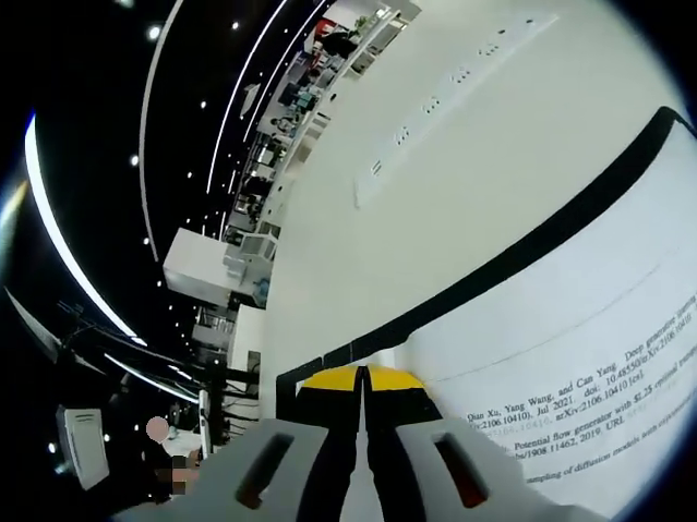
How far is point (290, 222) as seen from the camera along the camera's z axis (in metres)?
0.605

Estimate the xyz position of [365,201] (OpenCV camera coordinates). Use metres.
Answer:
(0.017, -0.060, 0.223)

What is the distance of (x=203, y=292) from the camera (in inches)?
145.78

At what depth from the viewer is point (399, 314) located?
0.132 metres

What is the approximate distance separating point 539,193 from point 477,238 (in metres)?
0.039

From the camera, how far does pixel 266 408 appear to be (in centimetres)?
35.2

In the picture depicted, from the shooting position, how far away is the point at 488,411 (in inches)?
2.13

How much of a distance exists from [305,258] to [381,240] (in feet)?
0.662

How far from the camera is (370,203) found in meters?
0.214

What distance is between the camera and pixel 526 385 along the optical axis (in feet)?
0.155

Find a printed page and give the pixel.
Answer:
(577, 369)

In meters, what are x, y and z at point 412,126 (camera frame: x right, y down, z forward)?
(0.059, -0.127, 0.185)

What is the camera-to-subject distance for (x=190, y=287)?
141.92 inches

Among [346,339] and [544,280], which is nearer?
[544,280]

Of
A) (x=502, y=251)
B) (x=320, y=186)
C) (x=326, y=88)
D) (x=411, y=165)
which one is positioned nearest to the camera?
(x=502, y=251)

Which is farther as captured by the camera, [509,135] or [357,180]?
[357,180]

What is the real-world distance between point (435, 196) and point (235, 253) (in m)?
3.685

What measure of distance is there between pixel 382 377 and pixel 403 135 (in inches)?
8.17
